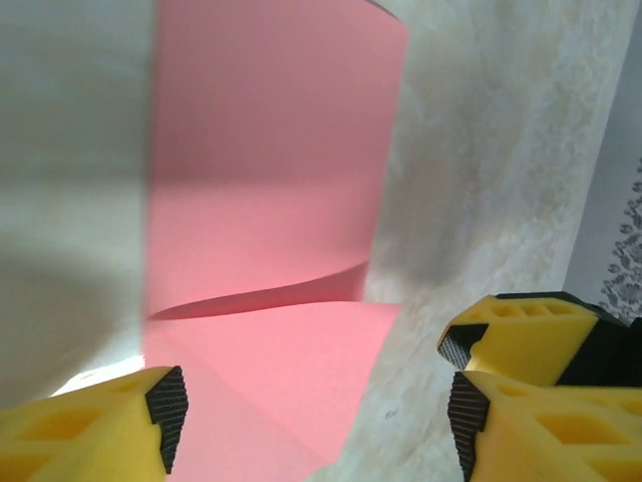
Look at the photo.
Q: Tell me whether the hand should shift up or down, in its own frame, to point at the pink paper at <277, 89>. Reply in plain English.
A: The gripper should go up.
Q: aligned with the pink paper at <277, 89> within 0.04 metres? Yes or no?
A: no
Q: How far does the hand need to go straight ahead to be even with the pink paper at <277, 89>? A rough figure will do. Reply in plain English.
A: About 0.06 metres, forward only.
